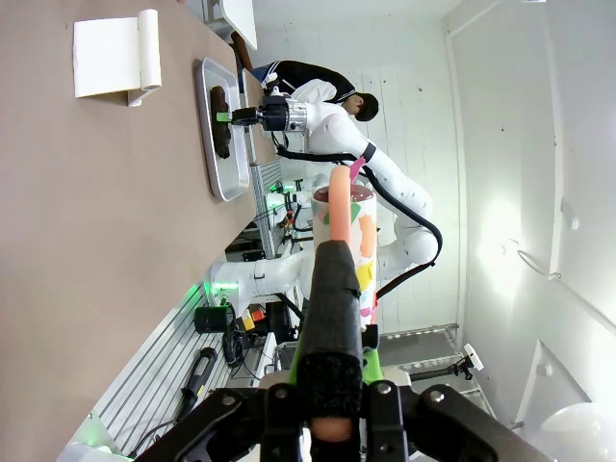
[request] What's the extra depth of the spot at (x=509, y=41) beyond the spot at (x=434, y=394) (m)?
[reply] 2.1 meters.
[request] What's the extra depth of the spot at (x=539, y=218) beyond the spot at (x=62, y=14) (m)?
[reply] 2.0 meters.
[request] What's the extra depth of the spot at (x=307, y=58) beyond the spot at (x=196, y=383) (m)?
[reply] 2.8 meters.
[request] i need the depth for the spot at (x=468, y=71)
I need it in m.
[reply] 3.1 meters.
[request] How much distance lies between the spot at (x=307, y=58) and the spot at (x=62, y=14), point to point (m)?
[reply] 3.8 meters.
